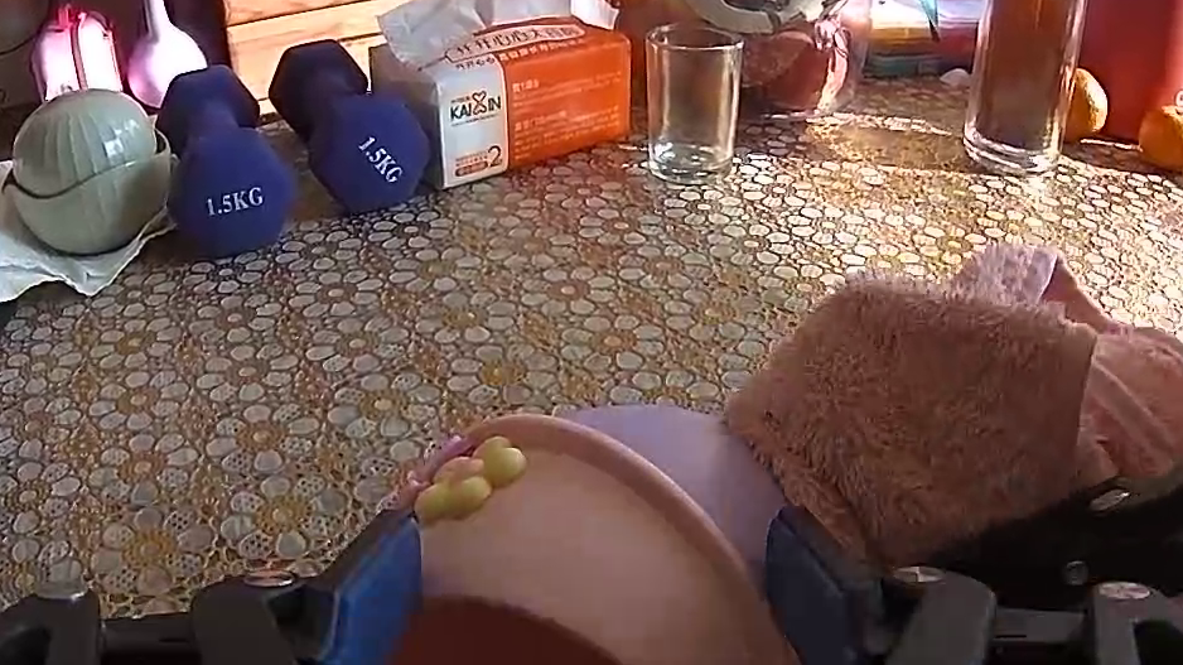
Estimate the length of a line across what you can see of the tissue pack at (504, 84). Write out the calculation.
Actual size: about 8.0 cm
Opposite edges: (495, 26), (518, 167)
Size in pixels = sqrt((518 - 495)^2 + (167 - 26)^2) = 143 px
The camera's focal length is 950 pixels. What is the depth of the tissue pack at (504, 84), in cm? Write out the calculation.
Distance from the camera = focal length * actual size / size in pixels = 950 * 8.0 / 143 = 53.1 cm
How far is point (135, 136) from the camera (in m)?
0.453
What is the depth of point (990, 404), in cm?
15.0
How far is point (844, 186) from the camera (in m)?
0.515
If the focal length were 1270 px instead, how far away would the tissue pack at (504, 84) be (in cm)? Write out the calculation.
Distance from the camera = focal length * actual size / size in pixels = 1270 * 8.0 / 143 = 71.0 cm
